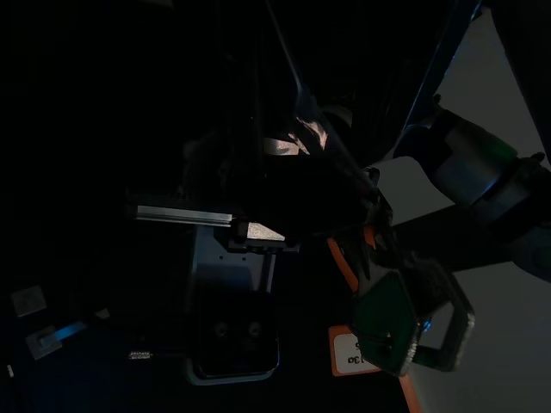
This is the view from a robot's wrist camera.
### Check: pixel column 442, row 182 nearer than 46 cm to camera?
Yes

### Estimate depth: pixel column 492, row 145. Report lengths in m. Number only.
0.308

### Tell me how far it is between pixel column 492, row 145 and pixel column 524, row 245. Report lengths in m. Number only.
0.096

